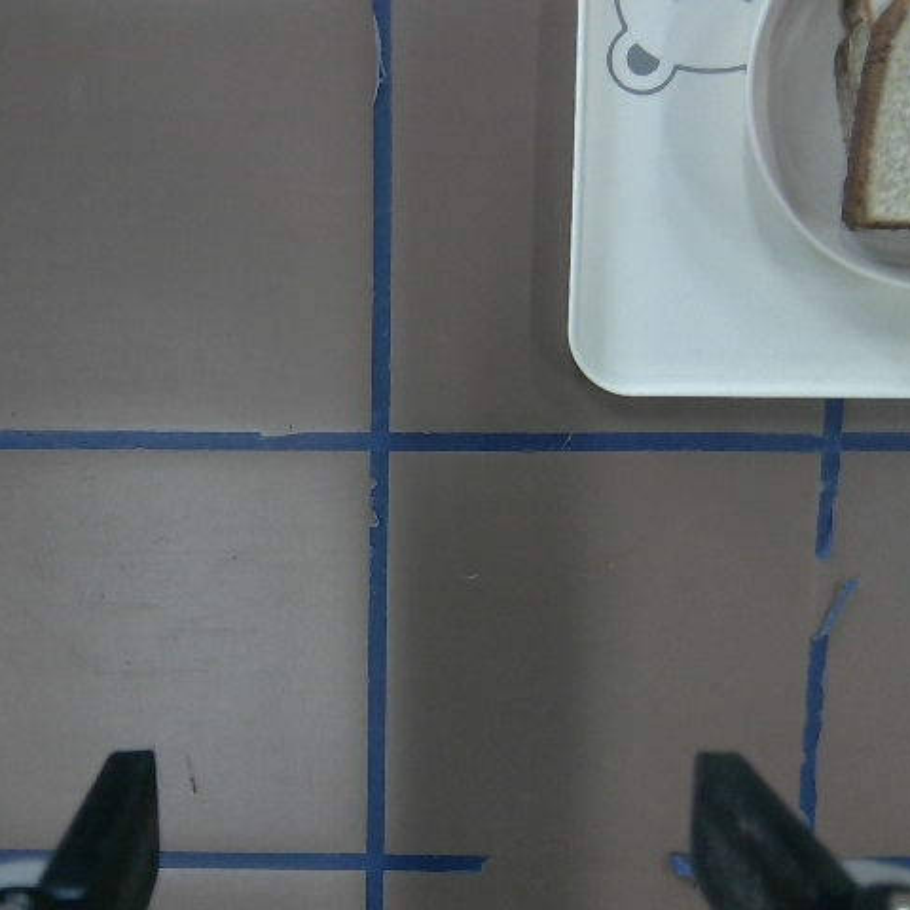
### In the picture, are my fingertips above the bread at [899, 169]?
no

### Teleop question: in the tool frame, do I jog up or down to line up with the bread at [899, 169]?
up

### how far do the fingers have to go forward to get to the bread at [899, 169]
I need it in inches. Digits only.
11

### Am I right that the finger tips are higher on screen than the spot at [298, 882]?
yes

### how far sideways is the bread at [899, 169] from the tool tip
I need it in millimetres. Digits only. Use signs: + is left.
-250

